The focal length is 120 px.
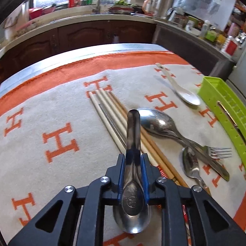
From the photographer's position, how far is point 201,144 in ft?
0.497

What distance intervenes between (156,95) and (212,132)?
5.08 inches

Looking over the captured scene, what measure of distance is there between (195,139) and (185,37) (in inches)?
30.10

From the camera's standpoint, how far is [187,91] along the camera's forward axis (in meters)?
0.215

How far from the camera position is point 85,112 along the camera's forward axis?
0.164 metres

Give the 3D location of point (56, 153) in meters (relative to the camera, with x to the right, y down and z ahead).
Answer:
(-0.083, 0.036, 0.124)

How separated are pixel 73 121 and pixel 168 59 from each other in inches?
13.52

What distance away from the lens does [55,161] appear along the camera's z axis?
0.118 meters

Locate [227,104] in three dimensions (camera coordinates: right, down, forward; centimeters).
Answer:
(20.4, -4.0, 15.9)

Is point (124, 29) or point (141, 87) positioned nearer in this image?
point (141, 87)

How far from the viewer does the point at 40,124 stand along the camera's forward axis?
5.65 inches

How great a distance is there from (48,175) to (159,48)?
0.526 m

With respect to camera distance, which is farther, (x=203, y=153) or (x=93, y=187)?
(x=203, y=153)

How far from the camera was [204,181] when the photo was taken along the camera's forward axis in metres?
0.113

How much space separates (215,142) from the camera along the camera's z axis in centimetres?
15.7

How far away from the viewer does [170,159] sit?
135 mm

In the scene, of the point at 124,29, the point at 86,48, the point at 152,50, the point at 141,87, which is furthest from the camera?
the point at 124,29
